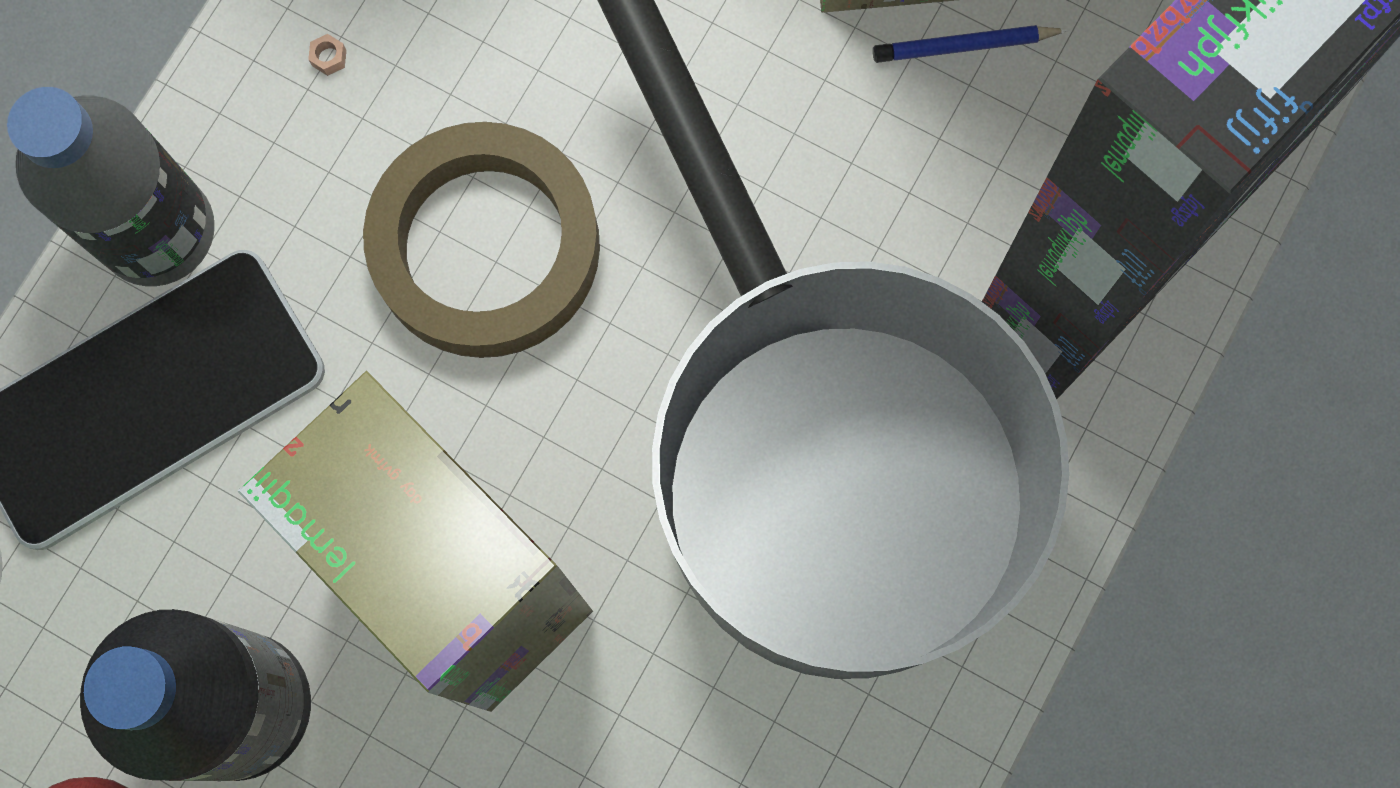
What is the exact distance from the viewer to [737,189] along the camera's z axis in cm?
74.9

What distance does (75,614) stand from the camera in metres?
0.816

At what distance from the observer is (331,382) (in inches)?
32.96

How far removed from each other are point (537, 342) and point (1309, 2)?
15.90 inches

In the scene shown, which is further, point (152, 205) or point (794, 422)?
point (794, 422)

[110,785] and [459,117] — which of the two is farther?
[459,117]

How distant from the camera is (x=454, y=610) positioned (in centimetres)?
63.9

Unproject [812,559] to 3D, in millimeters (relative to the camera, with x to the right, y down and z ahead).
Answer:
(51, 75, 812)

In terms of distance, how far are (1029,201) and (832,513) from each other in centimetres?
17.8

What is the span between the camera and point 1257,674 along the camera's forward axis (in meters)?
1.670

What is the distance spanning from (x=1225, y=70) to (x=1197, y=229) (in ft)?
0.175

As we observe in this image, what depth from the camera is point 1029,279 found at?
0.719m

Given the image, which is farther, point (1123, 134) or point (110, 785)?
point (110, 785)

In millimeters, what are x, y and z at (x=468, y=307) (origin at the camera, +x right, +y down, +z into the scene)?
(-109, -41, 844)

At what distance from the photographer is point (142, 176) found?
755mm

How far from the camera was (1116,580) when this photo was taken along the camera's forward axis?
1691 millimetres
